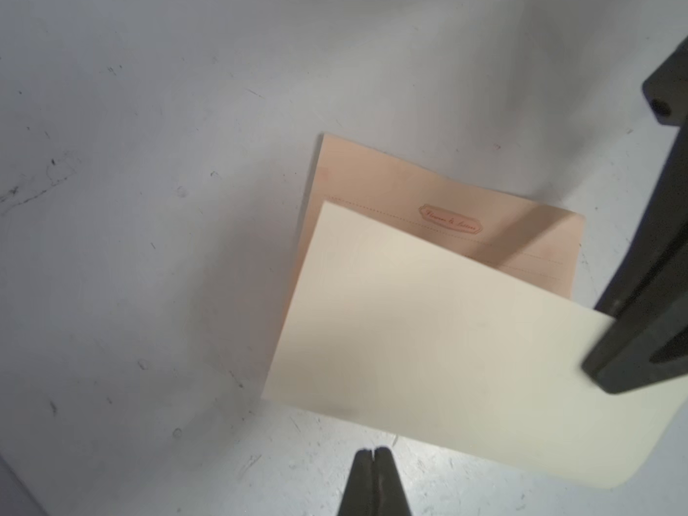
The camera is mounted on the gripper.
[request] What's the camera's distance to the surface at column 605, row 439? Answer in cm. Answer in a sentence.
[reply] From the viewpoint of this photo, the surface at column 605, row 439 is 11.6 centimeters away.
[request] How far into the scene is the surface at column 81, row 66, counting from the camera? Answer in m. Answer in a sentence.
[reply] The surface at column 81, row 66 lies at roughly 0.142 meters from the camera.
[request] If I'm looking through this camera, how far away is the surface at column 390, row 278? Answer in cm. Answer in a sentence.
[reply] Relative to the camera, the surface at column 390, row 278 sits at a depth of 9.2 centimeters.
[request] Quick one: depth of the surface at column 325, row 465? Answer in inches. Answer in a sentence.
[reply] From the lens, the surface at column 325, row 465 is about 5.8 inches away.
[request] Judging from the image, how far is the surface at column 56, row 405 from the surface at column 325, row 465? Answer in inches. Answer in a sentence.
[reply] The distance of the surface at column 56, row 405 from the surface at column 325, row 465 is about 4.5 inches.
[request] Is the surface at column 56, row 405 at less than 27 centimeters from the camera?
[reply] yes
